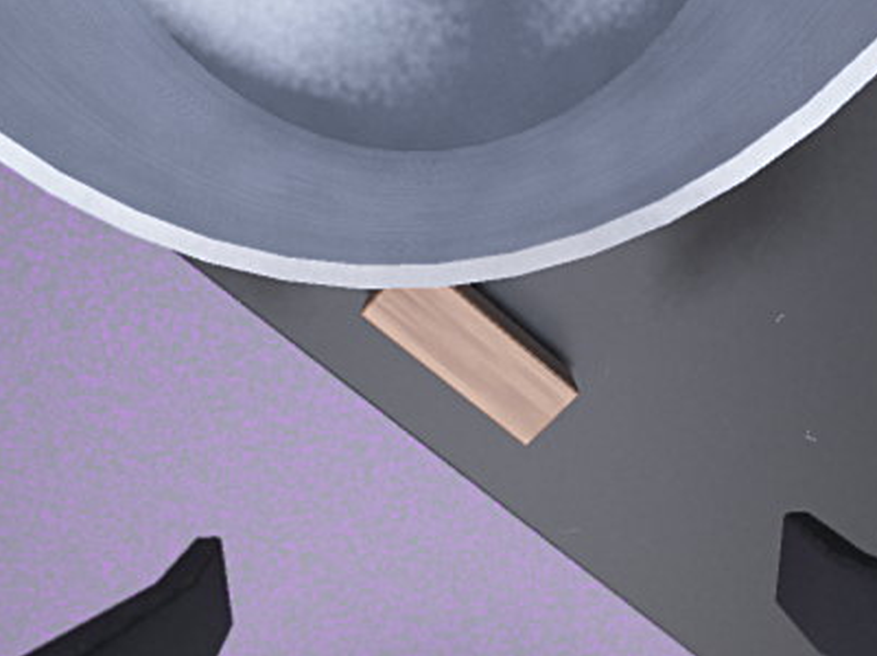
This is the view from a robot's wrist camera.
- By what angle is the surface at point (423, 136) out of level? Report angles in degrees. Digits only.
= 0
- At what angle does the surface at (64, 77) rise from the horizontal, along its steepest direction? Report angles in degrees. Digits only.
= 86
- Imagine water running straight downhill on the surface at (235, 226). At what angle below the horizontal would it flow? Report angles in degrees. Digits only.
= 89
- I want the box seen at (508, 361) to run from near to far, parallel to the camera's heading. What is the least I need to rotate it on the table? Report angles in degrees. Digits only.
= 54
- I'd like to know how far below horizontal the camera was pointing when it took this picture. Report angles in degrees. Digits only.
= 71
